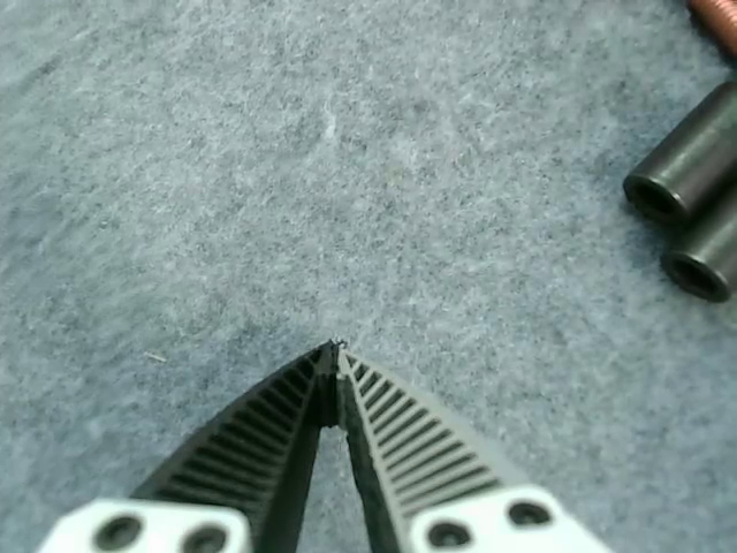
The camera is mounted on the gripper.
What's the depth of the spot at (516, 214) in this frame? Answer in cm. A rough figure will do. About 14 cm from the camera.
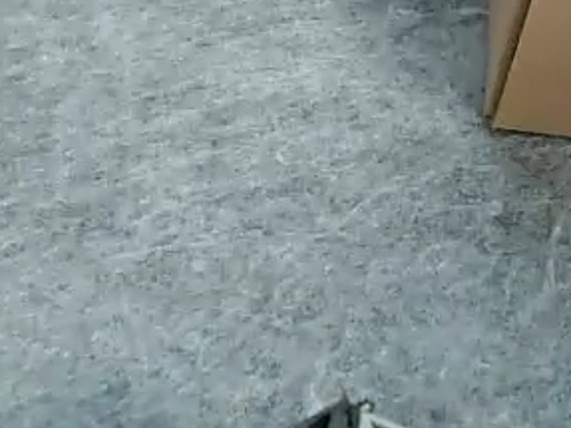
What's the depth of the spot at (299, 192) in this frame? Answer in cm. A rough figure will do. About 21 cm from the camera.
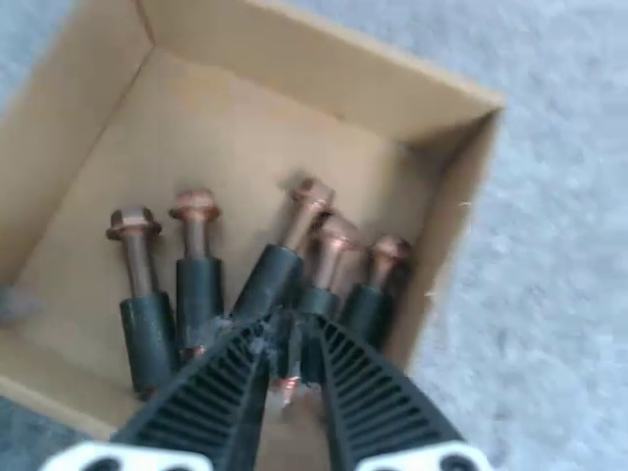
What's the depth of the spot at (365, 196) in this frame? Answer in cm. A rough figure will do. About 20 cm from the camera.
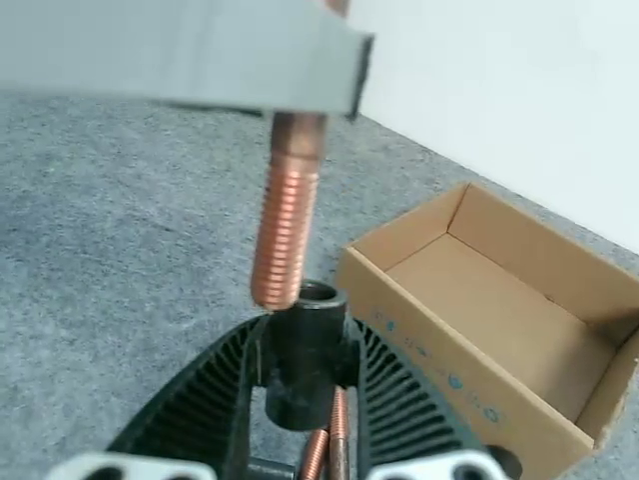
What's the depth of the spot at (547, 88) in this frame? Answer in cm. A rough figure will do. About 41 cm from the camera.
